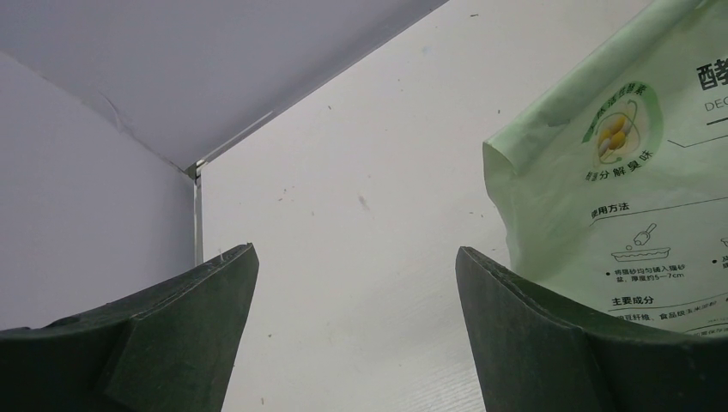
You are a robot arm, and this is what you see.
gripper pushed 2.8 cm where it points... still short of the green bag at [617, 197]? Yes.
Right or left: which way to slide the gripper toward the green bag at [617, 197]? Right.
